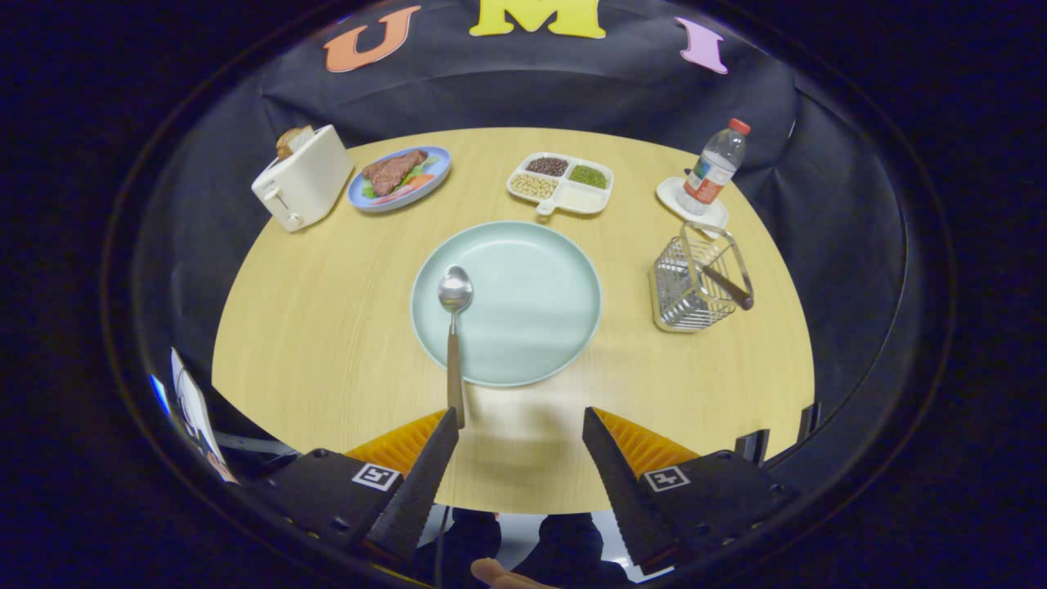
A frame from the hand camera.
Prompt: Considering only horizontal position, should the wooden handle at (727, 287) be moved right or left to be centred in the frame?
Response: left

Prompt: Is the pale green plate at (540, 327) narrow enough to be grasped by fingers that can open only to 4 inches? Answer yes or no.
Response: no

Prompt: left or right: which way does the wooden handle at (727, 287) go to reach the spoon at (454, 327)?
Response: left

